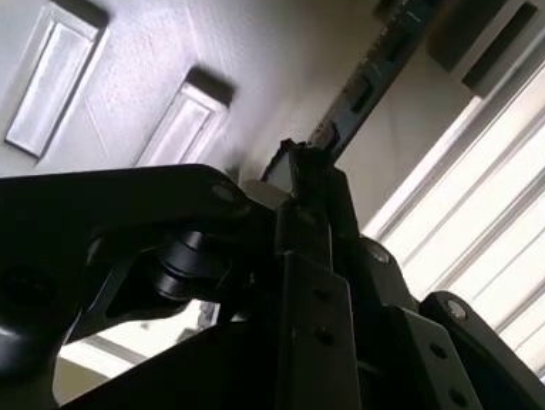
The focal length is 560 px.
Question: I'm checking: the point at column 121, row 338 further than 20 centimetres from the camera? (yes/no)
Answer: Yes

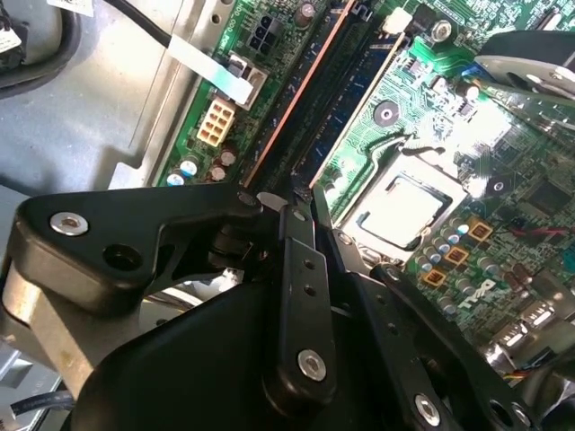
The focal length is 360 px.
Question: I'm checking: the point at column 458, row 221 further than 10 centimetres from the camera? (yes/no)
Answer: Yes

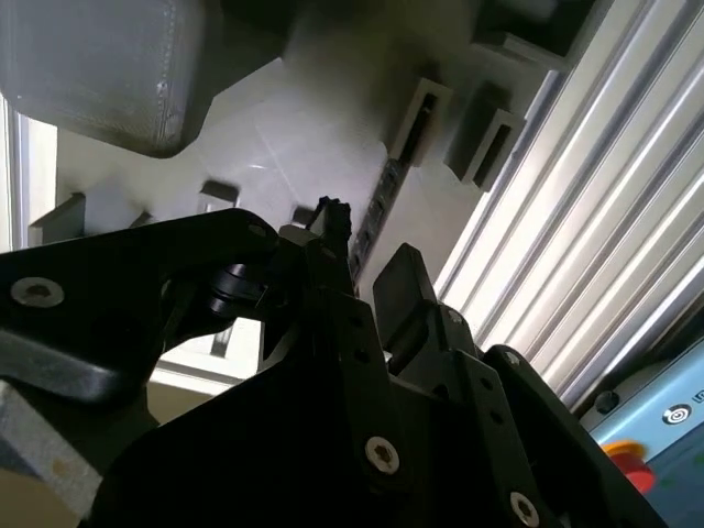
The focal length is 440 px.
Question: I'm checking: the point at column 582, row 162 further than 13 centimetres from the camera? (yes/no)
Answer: Yes

